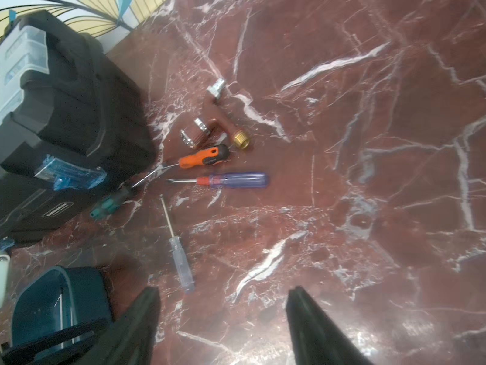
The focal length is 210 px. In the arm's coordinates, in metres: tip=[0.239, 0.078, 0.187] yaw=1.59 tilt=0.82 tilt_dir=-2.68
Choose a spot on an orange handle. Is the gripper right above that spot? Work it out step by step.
Orange handle: at (213, 155)
Where the gripper would land: (282, 261)
Gap right in the image ≈ -0.083 m
Gap up in the image ≈ 0.131 m
Image right, in the arm's axes = (cos(yaw), sin(yaw)) = (cos(1.59), sin(1.59)) = (-0.019, 1.000)
Image up, in the arm's axes = (-sin(yaw), cos(yaw)) = (-1.000, -0.019)
Move = gap right × image right + gap up × image up = -0.083 × (-0.019, 1.000) + 0.131 × (-1.000, -0.019) = (-0.129, -0.085) m
New position = tip + move = (0.239, 0.078) + (-0.129, -0.085) = (0.110, -0.007) m
Length of the move = √((-0.129)² + (-0.085)²) = 0.154 m
Lined up (within 0.02 m)? 0.154 ≥ 0.02, so no
